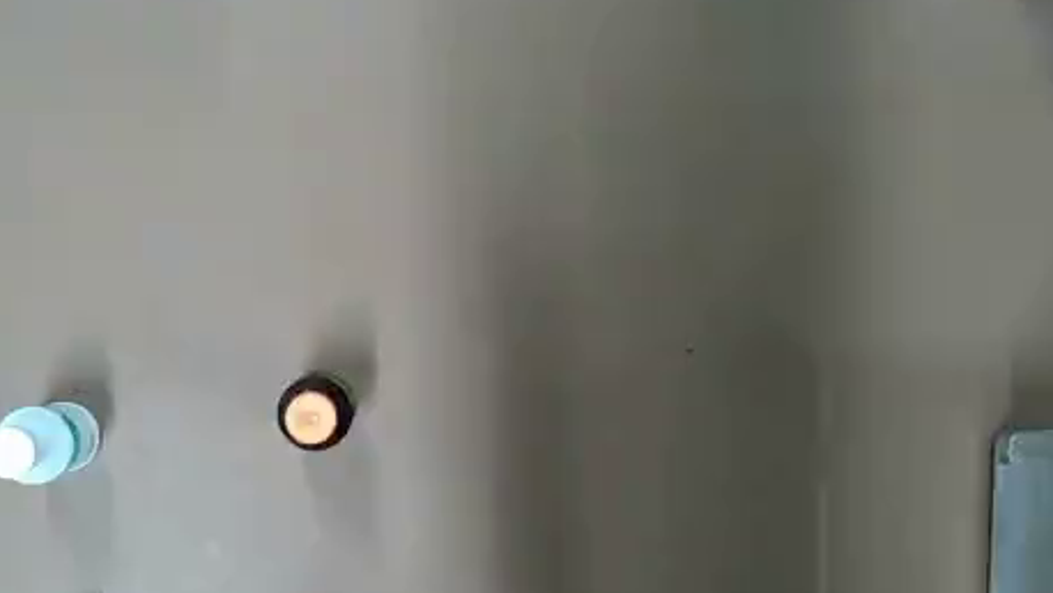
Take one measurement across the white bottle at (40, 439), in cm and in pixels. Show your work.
Actual size ≈ 4.3 cm
Opposite edges: (35, 408), (47, 481)
Size in the image = √((47 - 35)² + (481 - 408)²) = 74 px
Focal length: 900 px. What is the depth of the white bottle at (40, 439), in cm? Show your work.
Depth = focal length · actual size / size in the image = 900 · 4.3 / 74 = 52.3 cm
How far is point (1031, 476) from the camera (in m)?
0.57
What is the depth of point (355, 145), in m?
0.60
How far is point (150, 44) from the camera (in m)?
0.59
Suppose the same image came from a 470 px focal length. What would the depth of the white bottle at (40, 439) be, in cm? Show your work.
Depth = focal length · actual size / size in the image = 470 · 4.3 / 74 = 27.3 cm
